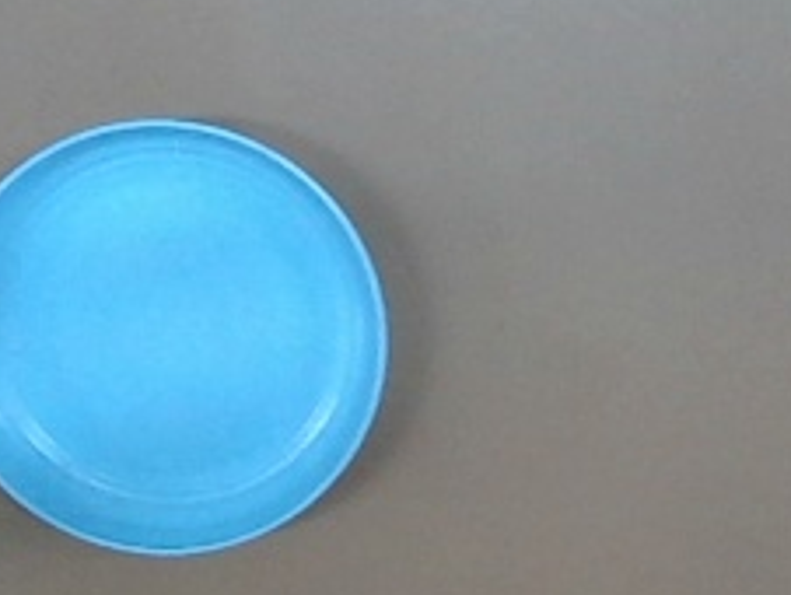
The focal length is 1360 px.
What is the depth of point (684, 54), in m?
0.61
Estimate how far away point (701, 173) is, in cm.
61.9
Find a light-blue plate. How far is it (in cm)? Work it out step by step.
Pixel: (162, 309)
Opposite edges: (5, 180), (319, 494)
Apparent size = √((319 − 5)² + (494 − 180)²) = 444 px
True size ≈ 19.6 cm
Depth = focal length × true size / apparent size = 1360 × 19.6 / 444 = 60.0 cm
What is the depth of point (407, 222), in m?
0.61
